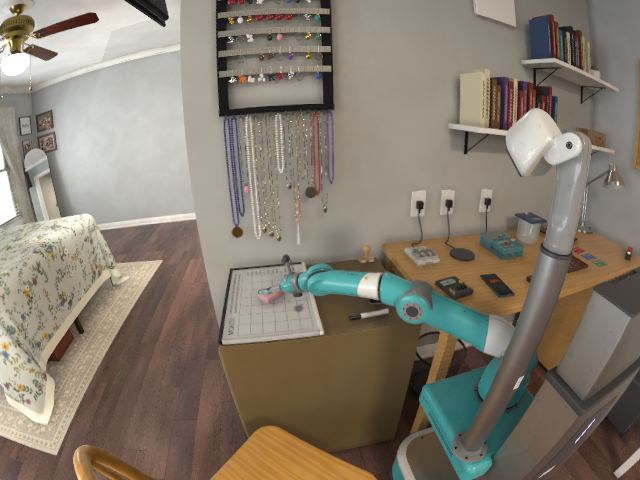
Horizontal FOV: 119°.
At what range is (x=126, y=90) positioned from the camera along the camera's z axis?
325.0cm

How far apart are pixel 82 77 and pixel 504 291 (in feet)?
16.740

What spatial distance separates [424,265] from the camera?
3.683 feet

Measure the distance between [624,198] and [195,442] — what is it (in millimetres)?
2596

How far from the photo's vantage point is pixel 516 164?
35.1 centimetres

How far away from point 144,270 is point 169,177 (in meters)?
1.656

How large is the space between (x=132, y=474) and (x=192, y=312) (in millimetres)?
1790

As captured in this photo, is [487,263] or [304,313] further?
[487,263]

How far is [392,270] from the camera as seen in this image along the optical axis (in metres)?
1.312

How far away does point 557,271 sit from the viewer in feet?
1.097

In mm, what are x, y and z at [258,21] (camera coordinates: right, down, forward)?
(-219, -779, 896)

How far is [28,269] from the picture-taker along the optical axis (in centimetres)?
126.3

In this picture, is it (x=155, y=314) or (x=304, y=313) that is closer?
(x=304, y=313)

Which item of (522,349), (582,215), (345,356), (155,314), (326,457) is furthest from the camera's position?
(155,314)

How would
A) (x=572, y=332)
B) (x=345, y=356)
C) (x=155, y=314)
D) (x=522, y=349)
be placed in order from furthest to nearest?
(x=155, y=314) > (x=572, y=332) > (x=345, y=356) > (x=522, y=349)

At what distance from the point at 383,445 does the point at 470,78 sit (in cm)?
158.6

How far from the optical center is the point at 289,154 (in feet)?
3.462

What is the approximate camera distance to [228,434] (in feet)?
3.955

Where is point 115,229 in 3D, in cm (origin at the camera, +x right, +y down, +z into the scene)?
(-301.6, -15.5, 386.9)

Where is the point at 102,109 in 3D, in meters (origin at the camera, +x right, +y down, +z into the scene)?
(-3.004, -1.803, 3.263)

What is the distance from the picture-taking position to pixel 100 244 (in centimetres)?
217.7

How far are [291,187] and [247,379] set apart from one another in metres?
0.704

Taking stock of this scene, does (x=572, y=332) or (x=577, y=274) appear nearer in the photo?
(x=577, y=274)
